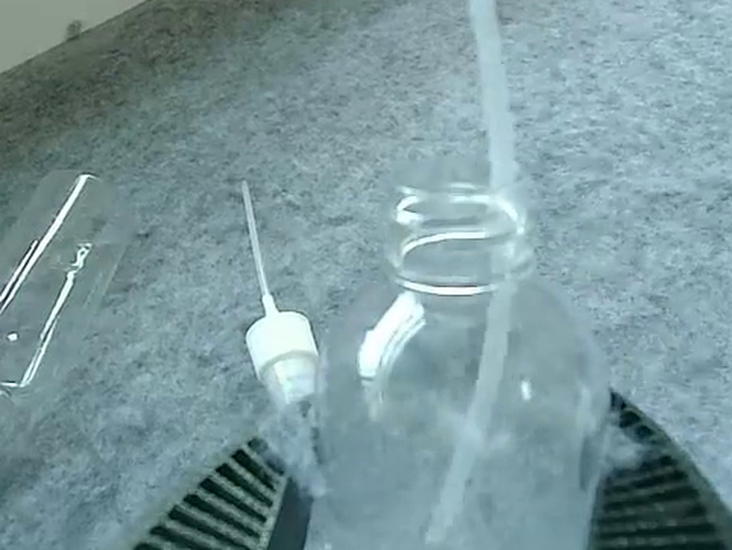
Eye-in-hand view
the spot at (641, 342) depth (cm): 23
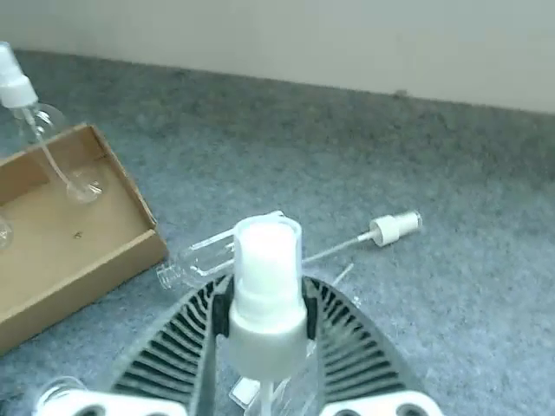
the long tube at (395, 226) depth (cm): 33
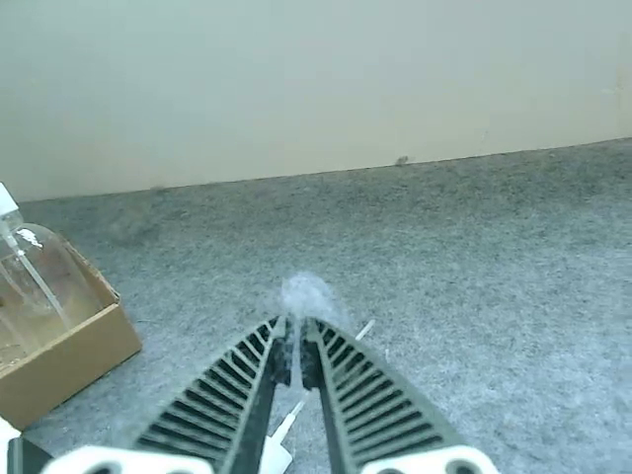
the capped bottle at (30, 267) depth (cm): 25
